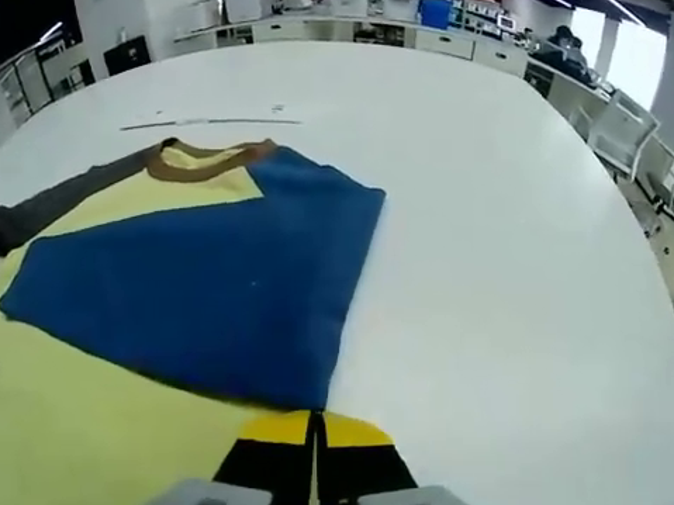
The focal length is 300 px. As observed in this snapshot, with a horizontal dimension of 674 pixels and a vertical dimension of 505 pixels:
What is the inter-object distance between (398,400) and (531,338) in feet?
0.294

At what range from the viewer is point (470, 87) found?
1.470 feet

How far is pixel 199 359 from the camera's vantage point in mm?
123

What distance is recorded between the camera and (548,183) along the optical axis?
252 mm

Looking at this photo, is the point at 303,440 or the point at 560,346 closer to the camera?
the point at 303,440

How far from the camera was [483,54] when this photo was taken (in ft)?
4.902

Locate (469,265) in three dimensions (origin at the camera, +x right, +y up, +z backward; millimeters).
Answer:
(84, -7, -175)

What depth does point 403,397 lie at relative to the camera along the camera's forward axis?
0.122 meters

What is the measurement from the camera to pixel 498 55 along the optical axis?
1.469m

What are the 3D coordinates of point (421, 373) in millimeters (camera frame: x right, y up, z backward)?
(42, -57, -130)

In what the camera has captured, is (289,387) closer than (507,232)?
Yes

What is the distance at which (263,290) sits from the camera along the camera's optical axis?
5.86 inches

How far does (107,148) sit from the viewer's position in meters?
0.302

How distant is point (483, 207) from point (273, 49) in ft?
2.321

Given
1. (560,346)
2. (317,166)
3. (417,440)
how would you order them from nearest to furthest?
(417,440) → (560,346) → (317,166)

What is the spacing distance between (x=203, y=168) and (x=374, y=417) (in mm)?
231

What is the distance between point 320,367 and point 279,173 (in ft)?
0.491

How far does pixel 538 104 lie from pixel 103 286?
0.741 m

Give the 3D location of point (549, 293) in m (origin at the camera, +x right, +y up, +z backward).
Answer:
(0.145, -0.024, -0.162)

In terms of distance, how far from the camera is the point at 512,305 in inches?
6.13

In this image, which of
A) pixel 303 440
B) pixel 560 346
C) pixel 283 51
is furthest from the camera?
pixel 283 51

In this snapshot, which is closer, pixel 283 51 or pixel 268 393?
pixel 268 393

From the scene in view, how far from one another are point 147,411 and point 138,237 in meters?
0.120
